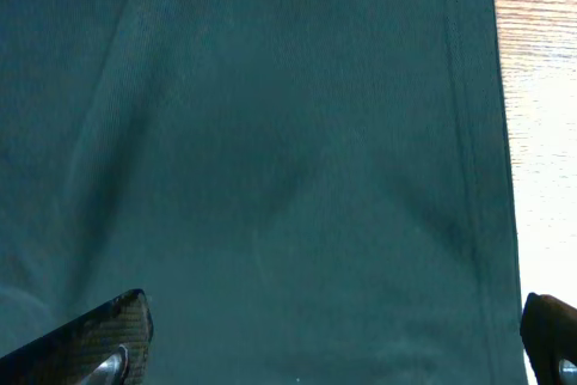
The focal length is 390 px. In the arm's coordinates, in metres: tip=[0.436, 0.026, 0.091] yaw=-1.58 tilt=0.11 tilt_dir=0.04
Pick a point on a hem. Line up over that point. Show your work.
Hem: pixel (479, 133)
Where the gripper would land: (347, 175)
Gap right in the picture ≈ 0.062 m
Gap up in the picture ≈ 0.022 m
Picture right, in the arm's axes = (cos(yaw), sin(yaw)) = (cos(-1.58), sin(-1.58)) = (-0.009, -1.000)
Picture up, in the arm's axes = (-sin(yaw), cos(yaw)) = (1.000, -0.009)
Move = gap right * picture right + gap up * picture up = 0.062 * (-0.009, -1.000) + 0.022 * (1.000, -0.009) = (0.021, -0.062) m
Goal = tip + move = (0.436, 0.026) + (0.021, -0.062) = (0.457, -0.036) m
Length of the move = sqrt(0.021^2 + (-0.062)^2) = 0.065 m
Lined up already (within 0.02 m)? 0.065 >= 0.02, so no
